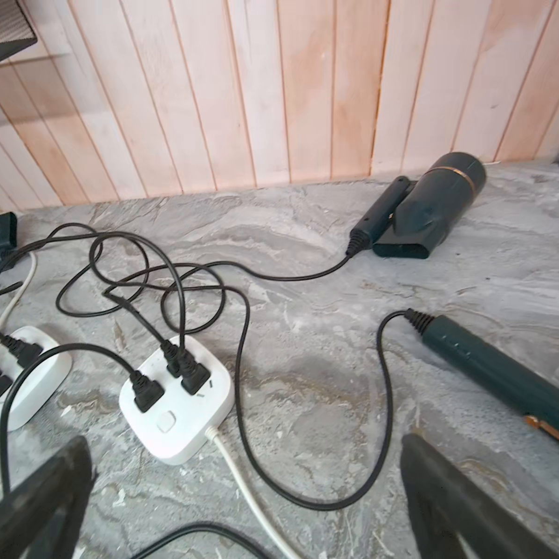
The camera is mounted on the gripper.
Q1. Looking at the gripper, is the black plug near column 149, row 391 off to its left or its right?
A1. Left.

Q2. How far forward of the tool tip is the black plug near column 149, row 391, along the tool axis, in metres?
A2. 0.164 m.

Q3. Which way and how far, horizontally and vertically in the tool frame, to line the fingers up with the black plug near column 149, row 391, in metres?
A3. 0.098 m left, 0.144 m down.

